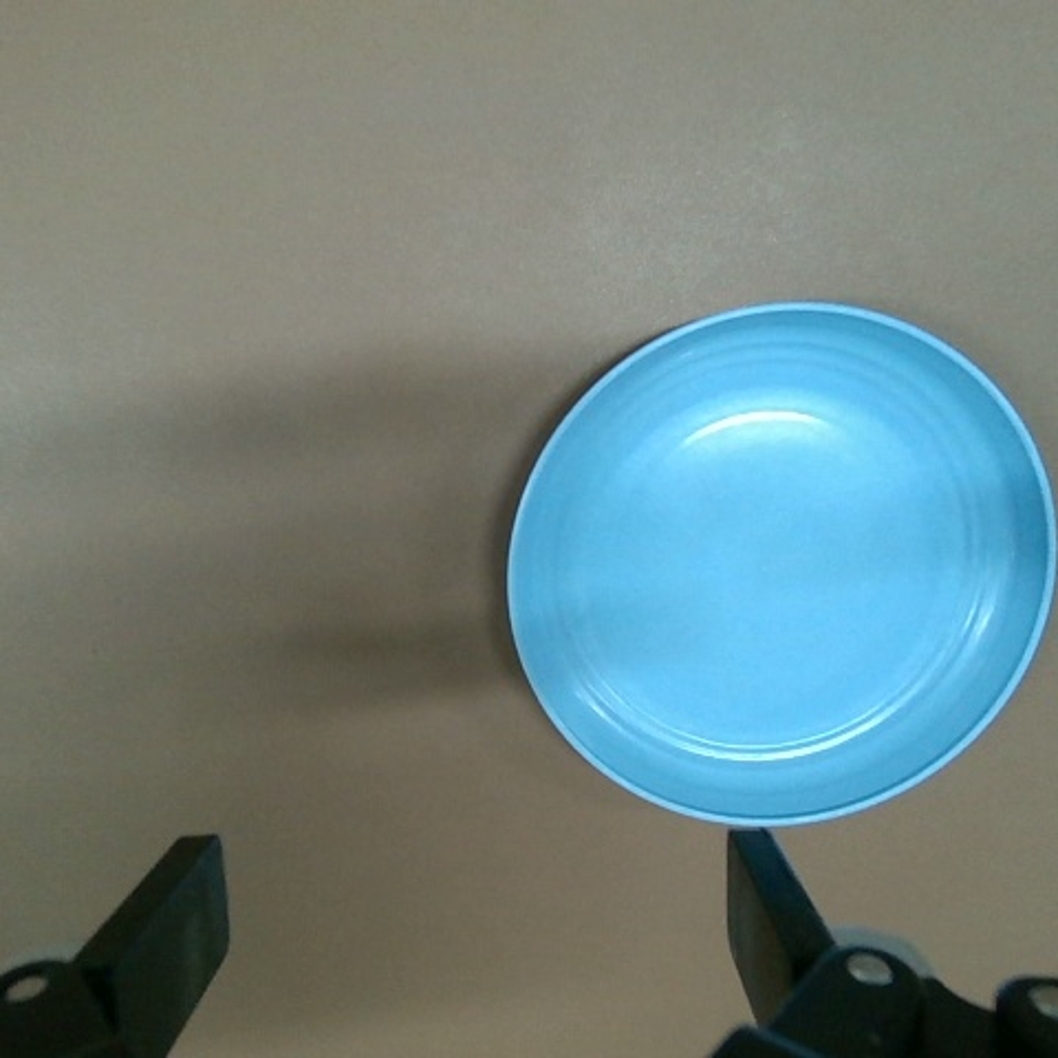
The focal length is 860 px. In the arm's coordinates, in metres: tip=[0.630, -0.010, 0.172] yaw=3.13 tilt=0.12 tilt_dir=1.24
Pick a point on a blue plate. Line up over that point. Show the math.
Blue plate: at (785, 541)
Where the gripper would land: (514, 604)
Offset right in the image ≈ 0.102 m
Offset up in the image ≈ 0.018 m
Image right, in the arm's axes = (cos(yaw), sin(yaw)) = (cos(3.13), sin(3.13)) = (-1.000, 0.012)
Image up, in the arm's axes = (-sin(yaw), cos(yaw)) = (-0.012, -1.000)
Move = offset right × image right + offset up × image up = 0.102 × (-1.000, 0.012) + 0.018 × (-0.012, -1.000) = (-0.102, -0.017) m
Goal = tip + move = (0.630, -0.010) + (-0.102, -0.017) = (0.528, -0.027) m
Length of the move = √((-0.102)² + (-0.017)²) = 0.103 m
Lined up before the move (within 0.02 m)? 0.103 ≥ 0.02, so no
